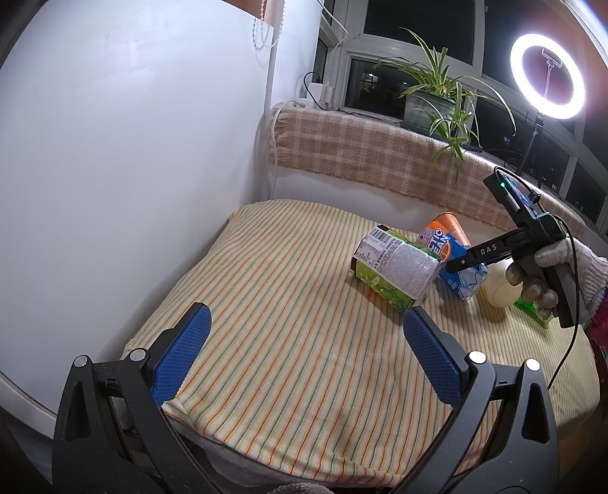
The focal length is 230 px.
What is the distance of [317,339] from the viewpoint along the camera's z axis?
0.751 feet

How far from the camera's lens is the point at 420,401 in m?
0.170

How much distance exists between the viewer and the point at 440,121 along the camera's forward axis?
1.049 feet

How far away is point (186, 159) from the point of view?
290 mm

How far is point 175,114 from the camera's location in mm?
236

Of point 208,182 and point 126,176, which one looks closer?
point 126,176

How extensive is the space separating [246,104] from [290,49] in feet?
0.738

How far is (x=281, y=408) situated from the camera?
0.161 meters

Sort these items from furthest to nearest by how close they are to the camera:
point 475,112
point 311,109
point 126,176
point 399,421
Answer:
point 475,112, point 311,109, point 126,176, point 399,421

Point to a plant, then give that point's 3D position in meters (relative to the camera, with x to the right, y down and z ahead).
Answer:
(438, 91), at (0.326, -0.363, 0.415)

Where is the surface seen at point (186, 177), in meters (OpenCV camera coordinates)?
(-0.173, -0.092, 0.303)

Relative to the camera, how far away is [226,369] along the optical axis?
0.182m

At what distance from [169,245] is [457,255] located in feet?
1.410

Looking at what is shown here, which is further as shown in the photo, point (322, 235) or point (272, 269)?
point (322, 235)

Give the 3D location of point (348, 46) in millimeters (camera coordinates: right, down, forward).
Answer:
(214, -957, 849)

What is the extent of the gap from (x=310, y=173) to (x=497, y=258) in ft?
1.334

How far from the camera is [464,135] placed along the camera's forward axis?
1.070ft

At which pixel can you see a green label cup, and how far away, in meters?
[395,266], 0.249 meters

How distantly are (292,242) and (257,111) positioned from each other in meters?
0.293

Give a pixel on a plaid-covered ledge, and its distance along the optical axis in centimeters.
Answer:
(361, 152), 44.4 centimeters
